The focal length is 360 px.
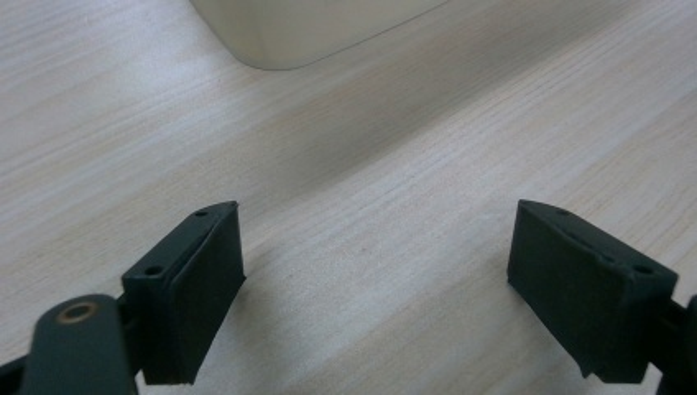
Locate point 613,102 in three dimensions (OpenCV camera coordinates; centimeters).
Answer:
(10.2, -3.6, 13.6)

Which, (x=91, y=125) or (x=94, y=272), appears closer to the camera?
(x=94, y=272)

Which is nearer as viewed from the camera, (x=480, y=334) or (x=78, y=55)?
(x=480, y=334)

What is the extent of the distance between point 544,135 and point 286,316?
0.359 ft

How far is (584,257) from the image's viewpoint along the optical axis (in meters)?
0.068

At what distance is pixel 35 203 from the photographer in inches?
4.83

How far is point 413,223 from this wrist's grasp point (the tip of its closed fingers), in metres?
0.011

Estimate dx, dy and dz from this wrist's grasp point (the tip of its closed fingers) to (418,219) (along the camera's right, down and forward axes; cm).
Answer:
(1.3, 0.0, 0.2)

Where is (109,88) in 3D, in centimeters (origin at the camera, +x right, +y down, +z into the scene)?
(-10.0, -4.6, 14.8)

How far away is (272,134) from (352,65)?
0.047 m

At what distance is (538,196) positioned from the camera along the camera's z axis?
0.118 meters

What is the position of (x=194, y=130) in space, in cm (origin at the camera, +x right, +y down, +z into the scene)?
(-5.9, -2.6, 13.6)

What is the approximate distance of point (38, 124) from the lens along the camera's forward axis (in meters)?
0.140

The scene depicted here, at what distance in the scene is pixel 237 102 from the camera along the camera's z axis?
0.142 metres

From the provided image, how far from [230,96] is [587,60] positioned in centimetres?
14.8

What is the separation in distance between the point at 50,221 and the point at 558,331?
0.503 ft

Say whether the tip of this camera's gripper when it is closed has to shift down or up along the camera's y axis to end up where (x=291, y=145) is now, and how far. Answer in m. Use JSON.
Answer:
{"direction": "up", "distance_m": 0.027}

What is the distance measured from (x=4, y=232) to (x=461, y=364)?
150 millimetres

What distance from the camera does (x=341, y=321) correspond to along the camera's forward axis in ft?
0.334

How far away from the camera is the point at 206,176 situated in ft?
0.412

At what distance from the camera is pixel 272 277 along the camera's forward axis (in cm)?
10.8

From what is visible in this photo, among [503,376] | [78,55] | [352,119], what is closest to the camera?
[503,376]

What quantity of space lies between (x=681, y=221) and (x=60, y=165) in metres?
0.213

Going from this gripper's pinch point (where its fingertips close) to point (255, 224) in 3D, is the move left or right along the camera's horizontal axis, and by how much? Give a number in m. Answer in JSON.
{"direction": "left", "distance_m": 0.040}

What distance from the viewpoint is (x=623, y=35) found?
0.501ft

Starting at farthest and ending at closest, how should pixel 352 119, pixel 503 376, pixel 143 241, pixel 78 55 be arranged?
pixel 78 55, pixel 352 119, pixel 143 241, pixel 503 376
